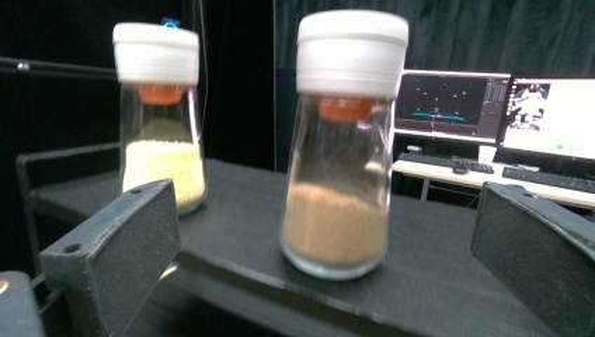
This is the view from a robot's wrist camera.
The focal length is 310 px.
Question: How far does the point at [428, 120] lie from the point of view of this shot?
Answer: Roughly 1981mm from the viewpoint.

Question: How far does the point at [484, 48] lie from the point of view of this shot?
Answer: Roughly 2113mm from the viewpoint.

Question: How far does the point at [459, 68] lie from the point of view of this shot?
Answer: Roughly 2210mm from the viewpoint.

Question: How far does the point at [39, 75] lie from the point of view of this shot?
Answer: Roughly 873mm from the viewpoint.

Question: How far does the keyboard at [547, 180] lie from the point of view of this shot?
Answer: Roughly 1443mm from the viewpoint.

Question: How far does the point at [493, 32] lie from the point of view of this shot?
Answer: Roughly 2073mm from the viewpoint.

